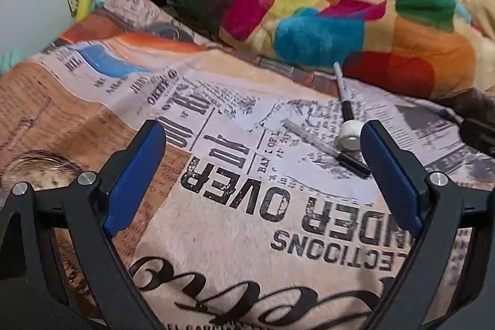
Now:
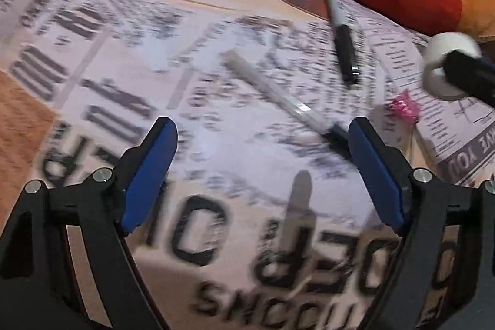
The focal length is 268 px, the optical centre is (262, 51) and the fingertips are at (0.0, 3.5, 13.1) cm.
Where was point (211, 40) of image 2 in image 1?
[274, 113]
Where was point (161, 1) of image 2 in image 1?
[242, 92]
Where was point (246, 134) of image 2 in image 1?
[296, 158]
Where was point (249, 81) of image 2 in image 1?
[296, 134]
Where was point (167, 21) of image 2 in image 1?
[248, 104]
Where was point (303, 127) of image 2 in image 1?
[325, 154]
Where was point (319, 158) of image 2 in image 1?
[334, 169]
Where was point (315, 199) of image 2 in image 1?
[333, 188]
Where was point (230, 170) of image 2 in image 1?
[289, 175]
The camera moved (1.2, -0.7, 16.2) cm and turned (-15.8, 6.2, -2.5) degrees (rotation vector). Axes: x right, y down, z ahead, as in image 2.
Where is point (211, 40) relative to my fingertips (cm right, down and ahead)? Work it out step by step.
In image 1: (274, 113)
Lens distortion: small
With the camera's turn undone = (274, 113) rotated by (15.8, -6.2, 2.5) degrees = (244, 38)
Disparity in x = 244 − 211 = 33 px
Pixels from centre = 244 − 262 = -18 px
Depth = (focal length × move right − pixels from centre × move ahead) ÷ disparity = (268 × 1.2 − (-18) × 16.2) ÷ 33 = (321.6 − (-291.6)) ÷ 33 = 613.2 ÷ 33 = 18.6 cm
Right of the camera = (x − centre x) × depth ÷ focal length = (211 − 262) × 18.6 ÷ 268 = -3.5 cm
Down from the camera = (y − centre y) × depth ÷ focal length = (40 − 51) × 18.6 ÷ 268 = -0.8 cm
Offset = (right, down, depth) − fingertips = (-3.5, -0.8, 18.6) − (0.0, 3.5, 13.1) = (-3.5, -4.3, 5.5) cm
Is that point where the fingertips would close? no
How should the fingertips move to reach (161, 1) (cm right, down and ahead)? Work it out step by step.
In image 1: (242, 92)
Lens distortion: too large to triangulate
Depth by eye ≈ 19.3 cm
Right of the camera ≈ -7.7 cm
Down from the camera ≈ -3.9 cm
Offset = (right, down, depth) − fingertips = (-7.7, -3.9, 19.3) − (0.0, 3.5, 13.1) = (-7.7, -7.4, 6.2) cm
Is that point where the fingertips would close? no
